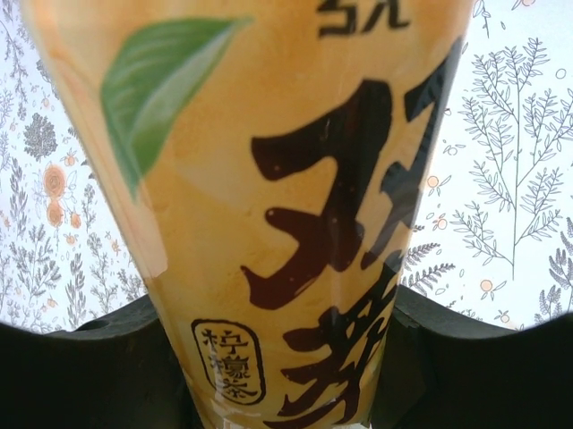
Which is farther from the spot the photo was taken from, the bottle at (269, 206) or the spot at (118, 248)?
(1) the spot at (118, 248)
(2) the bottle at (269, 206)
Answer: 1
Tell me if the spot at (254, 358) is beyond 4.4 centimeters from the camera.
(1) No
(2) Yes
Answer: 2
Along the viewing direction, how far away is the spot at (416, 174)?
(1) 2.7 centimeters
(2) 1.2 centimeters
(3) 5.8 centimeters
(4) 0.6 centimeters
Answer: 3
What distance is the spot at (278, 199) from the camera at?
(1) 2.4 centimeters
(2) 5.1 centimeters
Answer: 2
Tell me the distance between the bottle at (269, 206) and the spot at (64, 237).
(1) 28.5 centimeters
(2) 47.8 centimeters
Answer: 2
